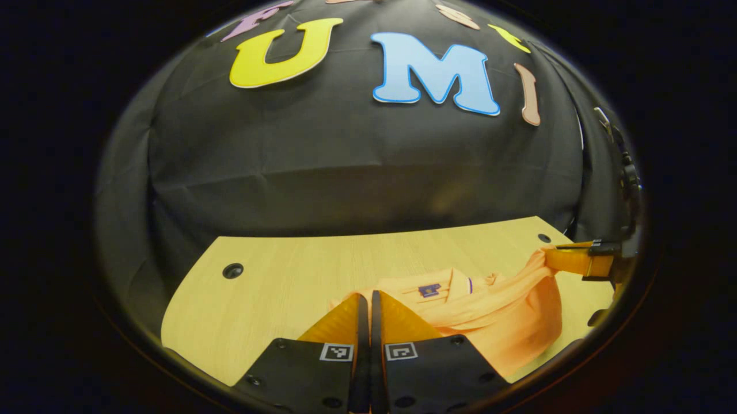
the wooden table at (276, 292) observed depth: 0.27 m
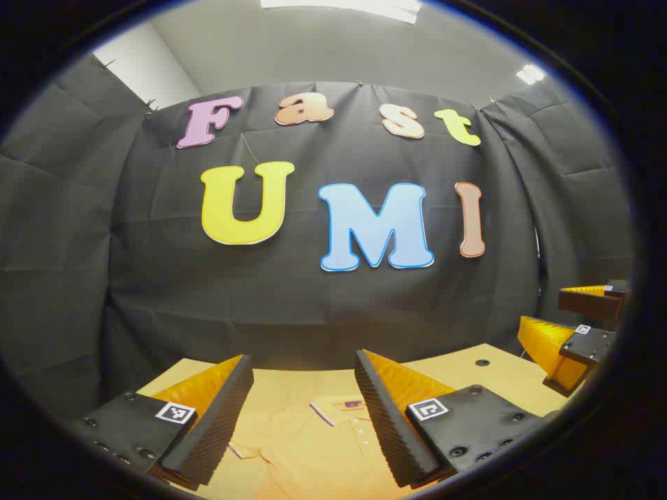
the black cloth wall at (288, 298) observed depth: 0.70 m
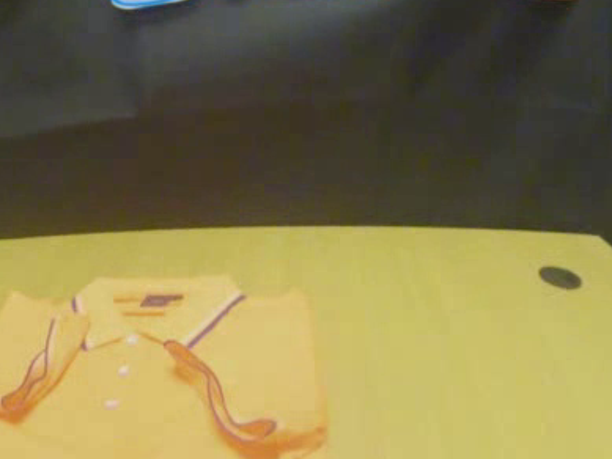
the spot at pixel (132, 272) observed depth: 0.54 m
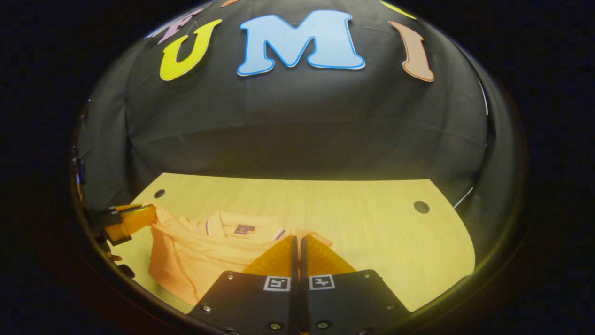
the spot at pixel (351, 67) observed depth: 0.28 m
